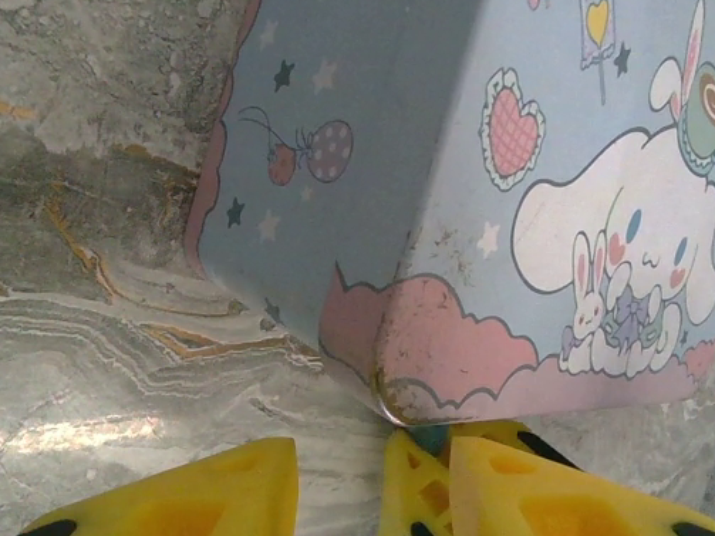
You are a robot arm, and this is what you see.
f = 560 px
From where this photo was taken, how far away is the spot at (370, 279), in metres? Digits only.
0.086
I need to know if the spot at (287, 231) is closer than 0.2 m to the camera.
yes
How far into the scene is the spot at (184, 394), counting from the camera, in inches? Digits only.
5.9
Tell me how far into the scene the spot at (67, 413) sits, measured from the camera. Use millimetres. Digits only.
129
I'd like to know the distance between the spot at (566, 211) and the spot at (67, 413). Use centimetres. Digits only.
11.8
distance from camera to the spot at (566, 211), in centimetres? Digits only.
10.4
